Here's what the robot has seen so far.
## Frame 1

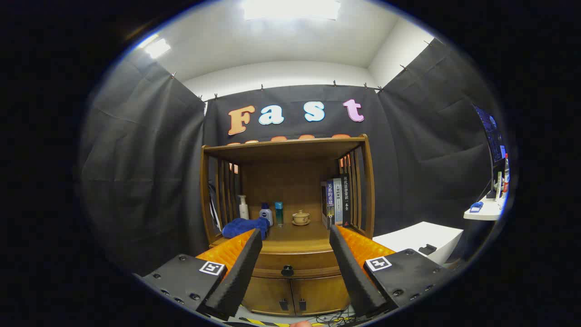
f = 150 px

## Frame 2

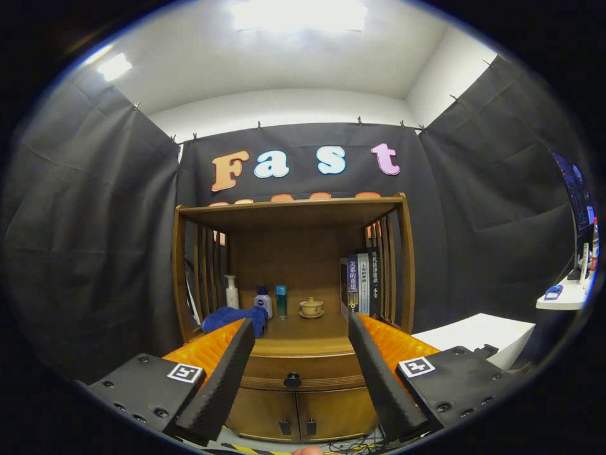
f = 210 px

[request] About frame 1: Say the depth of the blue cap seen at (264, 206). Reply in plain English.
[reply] Depth: 0.706 m.
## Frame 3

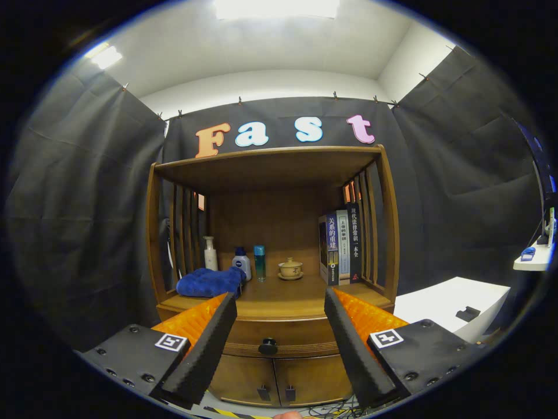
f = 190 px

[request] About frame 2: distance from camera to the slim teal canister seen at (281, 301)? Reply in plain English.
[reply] About 0.681 m.
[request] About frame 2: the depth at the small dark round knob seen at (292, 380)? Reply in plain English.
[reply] Around 0.325 m.
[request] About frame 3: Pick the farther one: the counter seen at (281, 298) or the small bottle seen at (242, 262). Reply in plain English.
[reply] My answer is the small bottle.
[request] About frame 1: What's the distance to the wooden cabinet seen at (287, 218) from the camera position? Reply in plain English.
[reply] Depth: 0.767 m.
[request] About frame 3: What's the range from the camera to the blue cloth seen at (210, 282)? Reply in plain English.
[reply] About 0.432 m from the camera.
